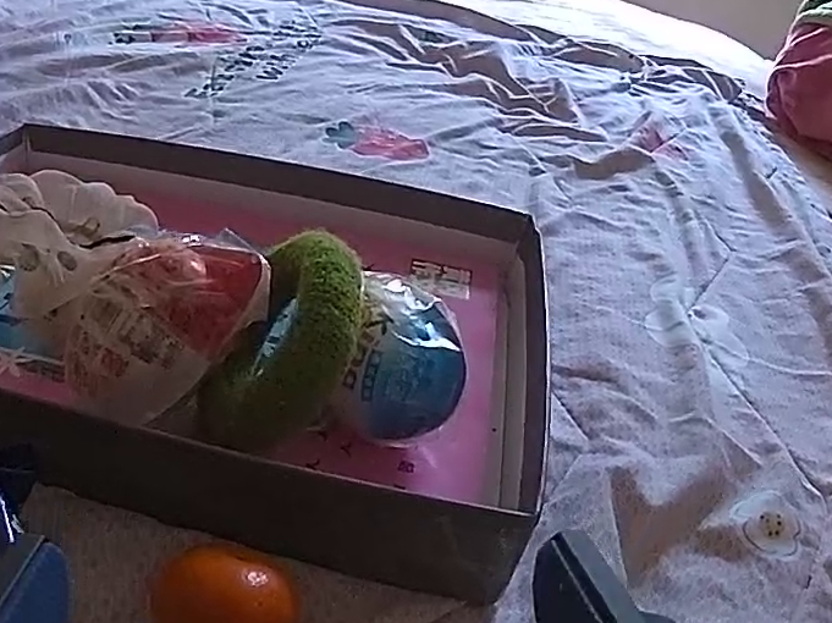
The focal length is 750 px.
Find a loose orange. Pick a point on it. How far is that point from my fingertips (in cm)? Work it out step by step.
Where the fingertips would meet: at (312, 552), depth ≈ 12.9 cm
Loose orange: at (226, 608), depth ≈ 17.8 cm
Forward = object depth - fingertip depth = 17.8 - 12.9 = 4.9 cm
Right of the fingertips ≈ -2.1 cm
Down from the fingertips ≈ 2.9 cm
Distance = sqrt(forward^2 + right^2 + down^2) = sqrt(4.9^2 + (-2.1)^2 + 2.9^2) = 6.1 cm
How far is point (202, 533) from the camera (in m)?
0.222
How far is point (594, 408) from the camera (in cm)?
29.8
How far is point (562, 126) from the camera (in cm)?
60.1
